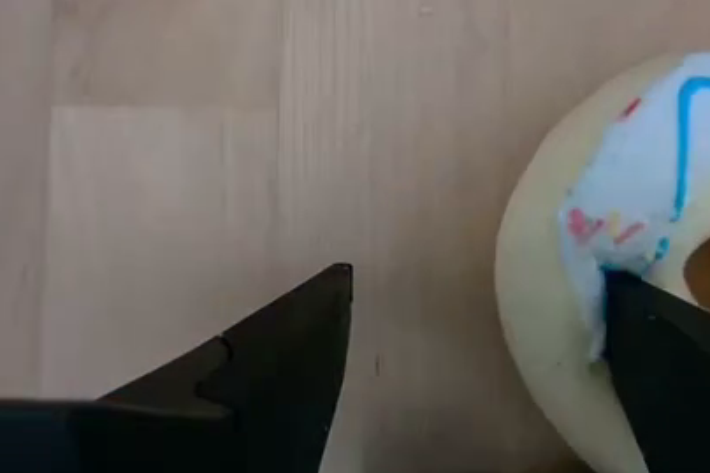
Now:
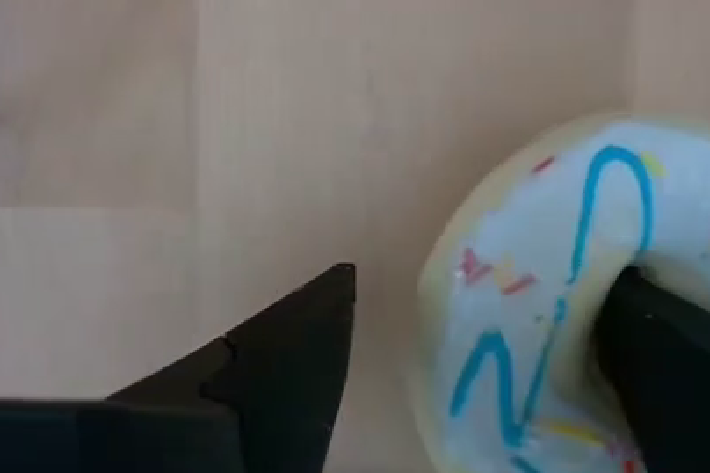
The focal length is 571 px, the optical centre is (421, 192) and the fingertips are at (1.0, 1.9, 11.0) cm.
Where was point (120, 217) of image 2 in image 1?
[195, 118]
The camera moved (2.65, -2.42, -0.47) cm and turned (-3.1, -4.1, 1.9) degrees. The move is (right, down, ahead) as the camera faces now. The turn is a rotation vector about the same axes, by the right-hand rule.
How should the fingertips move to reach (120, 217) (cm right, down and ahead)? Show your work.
Same point in image 1: (195, 118)
Lens distortion: small
With the camera's turn undone = (195, 118) rotated by (3.1, 4.1, -1.9) degrees = (237, 95)
Parallax in y = 95 - 217 = -122 px
Pixels from centre = 95 - 192 = -97 px
Depth = (focal length * move down - pixels from centre * move ahead) / parallax = (571 * (-2.42) - (-97) * (-0.47)) / (-122) = (-1381.82 - 45.59) / (-122) = -1427.41 / (-122) = 11.7 cm
Right of the camera = (x - centre x) * depth / focal length = (120 - 421) * 11.7 / 571 = -6.2 cm
Down from the camera = (y - centre y) * depth / focal length = (217 - 192) * 11.7 / 571 = 0.5 cm
Offset = (right, down, depth) - fingertips = (-6.2, 0.5, 11.7) - (1.0, 1.9, 11.0) = (-7.2, -1.4, 0.7) cm
Between the fingers? no
